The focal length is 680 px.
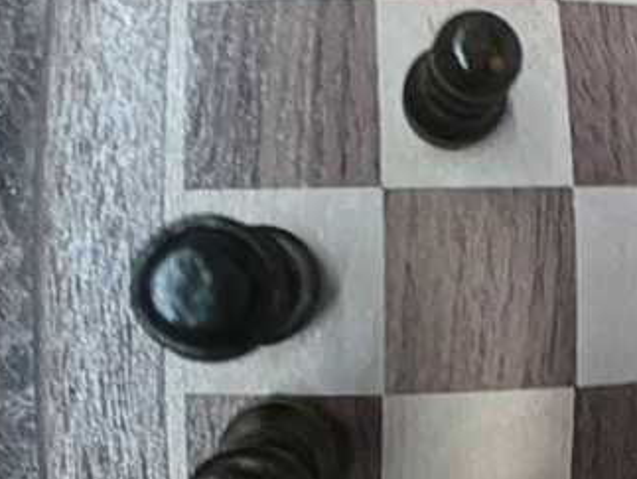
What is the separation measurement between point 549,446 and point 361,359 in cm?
3.2

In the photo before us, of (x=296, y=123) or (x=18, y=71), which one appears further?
(x=18, y=71)

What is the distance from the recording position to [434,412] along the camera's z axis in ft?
0.321

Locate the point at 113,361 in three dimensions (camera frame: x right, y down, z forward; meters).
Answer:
(-0.032, 0.019, 0.100)

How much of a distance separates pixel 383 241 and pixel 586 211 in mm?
32

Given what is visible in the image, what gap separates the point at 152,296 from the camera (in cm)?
5.3

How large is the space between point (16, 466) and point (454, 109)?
0.108 m

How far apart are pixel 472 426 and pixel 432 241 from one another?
29mm

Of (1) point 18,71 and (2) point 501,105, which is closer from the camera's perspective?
(2) point 501,105

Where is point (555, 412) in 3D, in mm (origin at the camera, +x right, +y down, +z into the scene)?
(36, 27, 97)

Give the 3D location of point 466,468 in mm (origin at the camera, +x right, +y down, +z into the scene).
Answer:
(22, 35, 97)

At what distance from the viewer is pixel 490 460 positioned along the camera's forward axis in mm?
97

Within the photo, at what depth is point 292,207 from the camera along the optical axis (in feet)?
0.328

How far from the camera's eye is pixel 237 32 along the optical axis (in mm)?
102

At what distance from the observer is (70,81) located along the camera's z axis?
103 mm

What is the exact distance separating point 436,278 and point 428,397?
0.018m

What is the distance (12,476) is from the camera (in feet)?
0.406

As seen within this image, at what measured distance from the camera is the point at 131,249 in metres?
0.101

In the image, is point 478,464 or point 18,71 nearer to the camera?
point 478,464

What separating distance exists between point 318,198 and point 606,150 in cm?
4.6

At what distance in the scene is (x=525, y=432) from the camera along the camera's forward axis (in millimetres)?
97
